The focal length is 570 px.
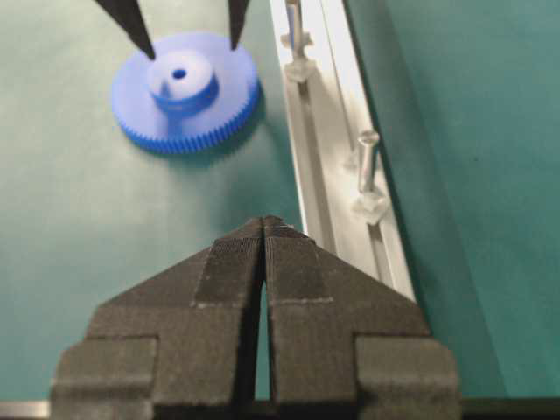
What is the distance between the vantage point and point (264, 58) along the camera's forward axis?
0.482m

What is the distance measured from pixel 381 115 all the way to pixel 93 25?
284 millimetres

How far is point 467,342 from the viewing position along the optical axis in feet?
1.119

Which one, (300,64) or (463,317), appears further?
(300,64)

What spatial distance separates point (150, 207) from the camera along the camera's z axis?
0.416 metres

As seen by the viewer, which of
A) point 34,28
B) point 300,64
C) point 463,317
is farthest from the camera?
point 34,28

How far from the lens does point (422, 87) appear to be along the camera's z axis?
0.448 meters

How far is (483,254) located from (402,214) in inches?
2.29

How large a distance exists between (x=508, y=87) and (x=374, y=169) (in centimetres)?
16.6

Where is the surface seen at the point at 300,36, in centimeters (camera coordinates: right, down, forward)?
(1.8, -13.5, 42.2)

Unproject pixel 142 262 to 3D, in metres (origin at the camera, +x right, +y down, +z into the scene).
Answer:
(-0.093, 0.030, 0.393)

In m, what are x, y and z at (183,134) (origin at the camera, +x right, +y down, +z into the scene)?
(-0.070, -0.063, 0.428)

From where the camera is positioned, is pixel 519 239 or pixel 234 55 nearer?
pixel 519 239

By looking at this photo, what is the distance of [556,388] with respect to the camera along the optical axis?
0.322 metres

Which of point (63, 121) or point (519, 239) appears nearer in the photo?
point (519, 239)

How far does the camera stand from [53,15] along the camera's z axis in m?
0.541

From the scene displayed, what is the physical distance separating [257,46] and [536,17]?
0.235 metres

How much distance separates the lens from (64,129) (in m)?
0.464

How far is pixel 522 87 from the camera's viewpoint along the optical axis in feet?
1.437

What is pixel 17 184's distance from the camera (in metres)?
0.440

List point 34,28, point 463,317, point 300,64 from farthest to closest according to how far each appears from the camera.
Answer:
point 34,28 → point 300,64 → point 463,317

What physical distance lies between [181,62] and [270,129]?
9.1 cm
